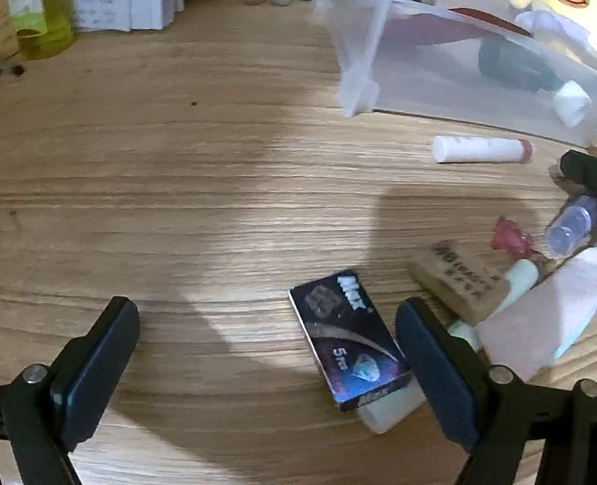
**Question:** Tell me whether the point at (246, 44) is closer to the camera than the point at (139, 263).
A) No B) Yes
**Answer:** A

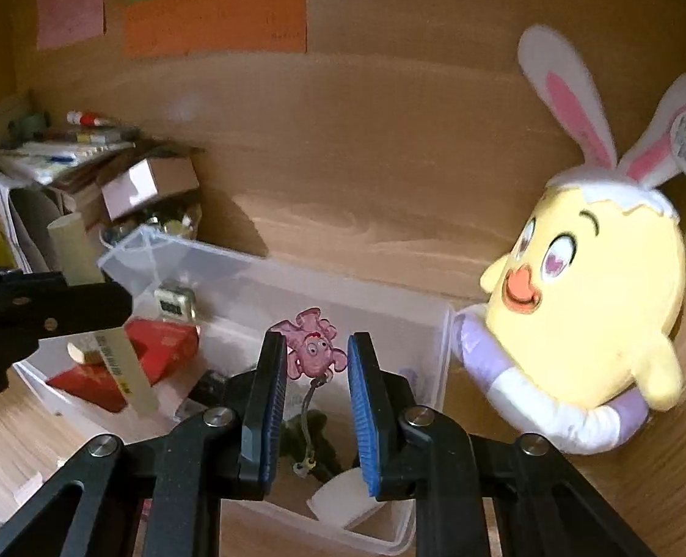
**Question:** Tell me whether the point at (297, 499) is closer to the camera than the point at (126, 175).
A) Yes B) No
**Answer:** A

